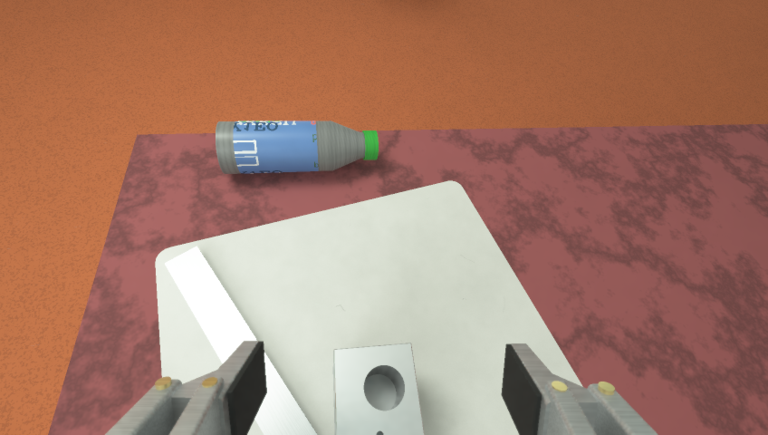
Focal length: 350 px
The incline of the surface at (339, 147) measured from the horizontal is 51 degrees.
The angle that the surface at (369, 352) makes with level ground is 0 degrees.
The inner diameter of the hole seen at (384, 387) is 0.023 m.
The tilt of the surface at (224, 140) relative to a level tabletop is 27 degrees.
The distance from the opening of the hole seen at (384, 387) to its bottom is 0.032 m.
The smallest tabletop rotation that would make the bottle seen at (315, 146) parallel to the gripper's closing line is 9 degrees.
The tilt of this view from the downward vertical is 34 degrees.
